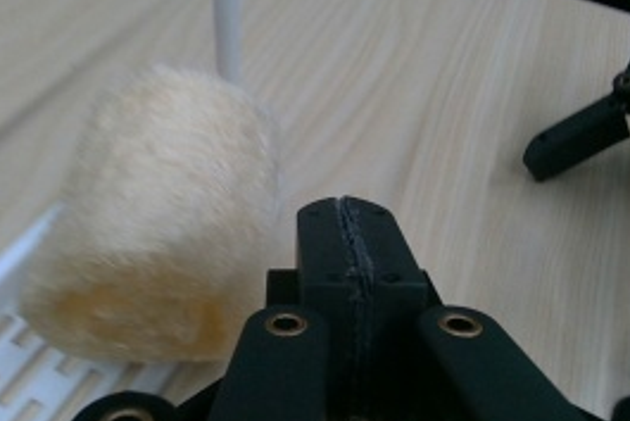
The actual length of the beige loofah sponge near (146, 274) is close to 8.3 cm.
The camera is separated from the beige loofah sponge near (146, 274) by 12.1 cm.
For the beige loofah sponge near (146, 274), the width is 5.4 cm.
